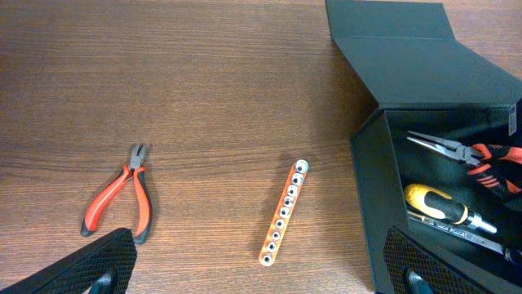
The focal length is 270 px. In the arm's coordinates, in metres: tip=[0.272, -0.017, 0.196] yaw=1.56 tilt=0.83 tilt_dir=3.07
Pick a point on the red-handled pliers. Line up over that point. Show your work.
Red-handled pliers: pixel (133, 170)
Going straight down, the gripper lands at: (248, 248)
Error right in the image ≈ -0.131 m
Error up in the image ≈ 0.080 m
Image right, in the arm's axes = (cos(yaw), sin(yaw)) = (cos(1.56), sin(1.56)) = (0.011, 1.000)
Image up, in the arm's axes = (-sin(yaw), cos(yaw)) = (-1.000, 0.011)
Move = error right × image right + error up × image up = -0.131 × (0.011, 1.000) + 0.080 × (-1.000, 0.011) = (-0.081, -0.130) m
New position = tip + move = (0.272, -0.017) + (-0.081, -0.130) = (0.191, -0.147) m
Length of the move = √((-0.081)² + (-0.130)²) = 0.153 m
Lined up before the move (within 0.02 m)? 0.153 ≥ 0.02, so no
